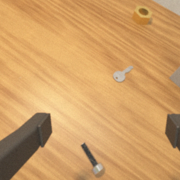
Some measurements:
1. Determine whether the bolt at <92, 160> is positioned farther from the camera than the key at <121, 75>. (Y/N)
N
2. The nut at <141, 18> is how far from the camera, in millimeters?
305
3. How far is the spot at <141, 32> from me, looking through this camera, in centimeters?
31.2
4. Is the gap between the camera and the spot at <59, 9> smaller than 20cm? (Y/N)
N
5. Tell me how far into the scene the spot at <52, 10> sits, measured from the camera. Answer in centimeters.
31.7
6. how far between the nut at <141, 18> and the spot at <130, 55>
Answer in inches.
3.8
